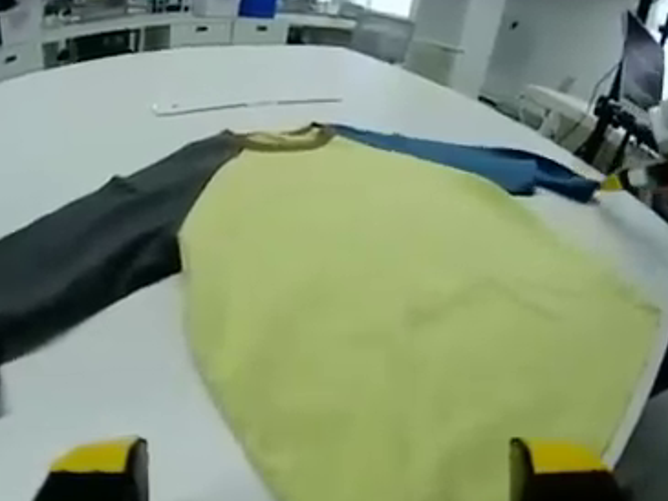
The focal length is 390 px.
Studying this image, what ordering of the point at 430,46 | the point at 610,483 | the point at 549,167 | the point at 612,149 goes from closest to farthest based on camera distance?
the point at 610,483
the point at 549,167
the point at 612,149
the point at 430,46

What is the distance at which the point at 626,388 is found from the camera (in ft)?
0.66

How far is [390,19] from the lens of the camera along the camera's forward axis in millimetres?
2443

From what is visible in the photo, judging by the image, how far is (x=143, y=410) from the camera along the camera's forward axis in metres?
0.15

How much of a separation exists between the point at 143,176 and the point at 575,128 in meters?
2.44

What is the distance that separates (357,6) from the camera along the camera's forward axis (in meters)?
4.37

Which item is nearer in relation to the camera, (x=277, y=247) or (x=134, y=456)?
(x=134, y=456)

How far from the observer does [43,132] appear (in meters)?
0.40

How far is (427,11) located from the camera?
373.7 cm

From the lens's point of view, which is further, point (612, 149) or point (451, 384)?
point (612, 149)

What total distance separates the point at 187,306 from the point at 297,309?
0.210 feet

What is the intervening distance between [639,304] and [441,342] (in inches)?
9.79

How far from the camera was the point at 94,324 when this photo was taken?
0.613ft

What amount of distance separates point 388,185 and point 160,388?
0.27m

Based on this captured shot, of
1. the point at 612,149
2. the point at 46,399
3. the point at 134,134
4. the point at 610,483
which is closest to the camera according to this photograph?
the point at 610,483

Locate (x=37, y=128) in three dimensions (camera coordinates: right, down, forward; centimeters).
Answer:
(-41.5, -18.5, 40.7)

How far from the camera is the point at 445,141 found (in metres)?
0.53

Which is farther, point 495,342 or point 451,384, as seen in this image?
point 495,342

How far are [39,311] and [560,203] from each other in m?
0.55

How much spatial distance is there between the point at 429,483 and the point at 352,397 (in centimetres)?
5.6

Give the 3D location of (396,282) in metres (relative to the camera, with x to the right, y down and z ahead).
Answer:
(0.041, 0.021, 0.249)

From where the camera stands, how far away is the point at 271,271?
0.24 metres

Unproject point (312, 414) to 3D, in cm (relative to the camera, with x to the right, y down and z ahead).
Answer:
(-1.0, 7.5, 16.6)
